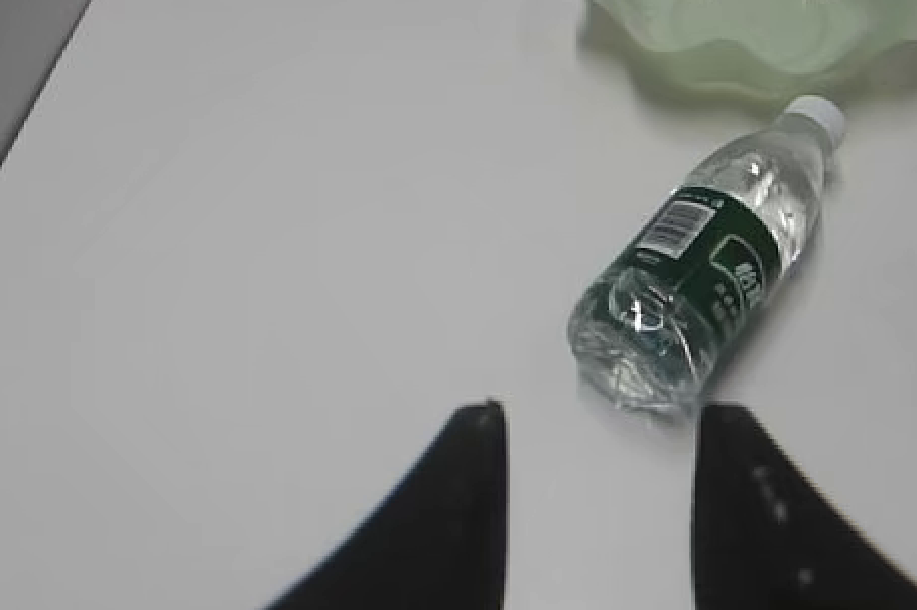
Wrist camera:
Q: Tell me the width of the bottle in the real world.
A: approx. 56 millimetres
